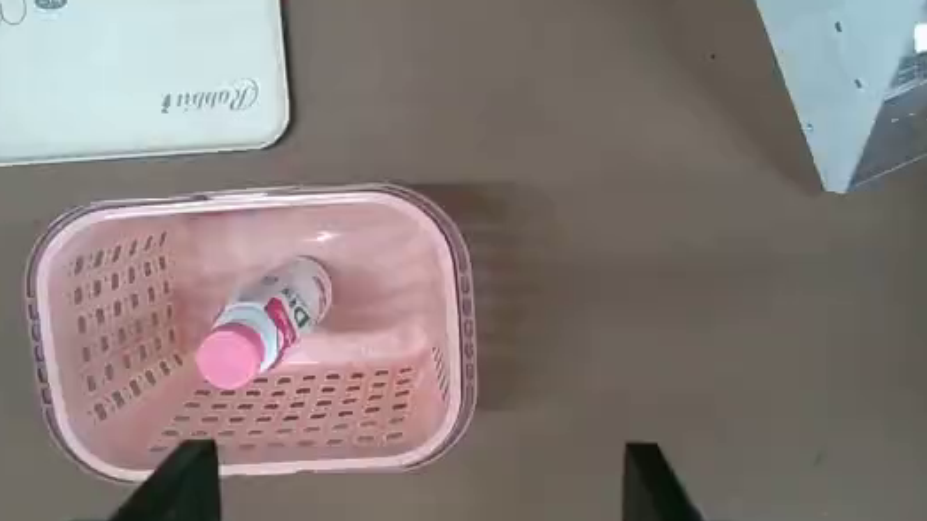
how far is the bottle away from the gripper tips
0.325m

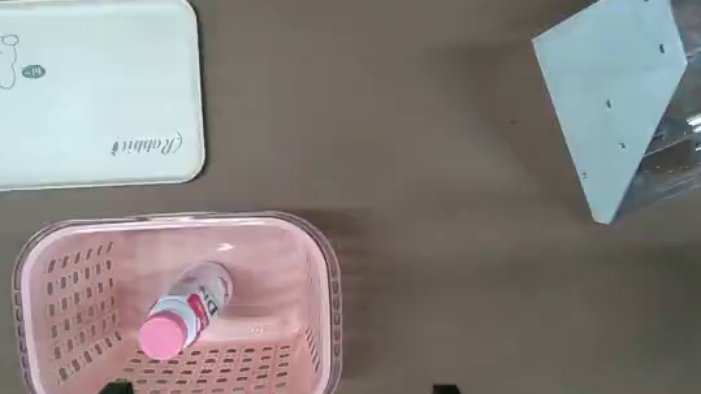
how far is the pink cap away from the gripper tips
0.305m

